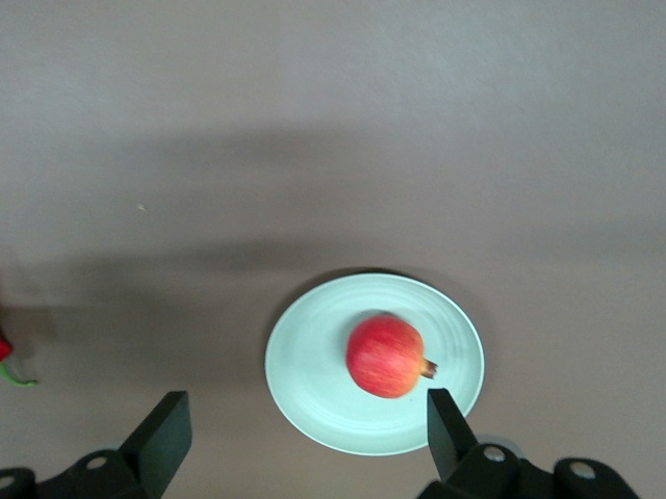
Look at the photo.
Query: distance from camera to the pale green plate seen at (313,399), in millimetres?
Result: Around 451 millimetres.
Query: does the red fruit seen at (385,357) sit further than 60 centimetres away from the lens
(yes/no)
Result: No.
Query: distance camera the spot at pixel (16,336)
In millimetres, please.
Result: Around 460 millimetres.
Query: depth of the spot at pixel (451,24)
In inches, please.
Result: Around 12.8 inches.
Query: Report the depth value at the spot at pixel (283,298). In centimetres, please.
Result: Around 42.2 centimetres.
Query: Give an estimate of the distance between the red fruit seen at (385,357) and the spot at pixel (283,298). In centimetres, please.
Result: Around 12.5 centimetres.
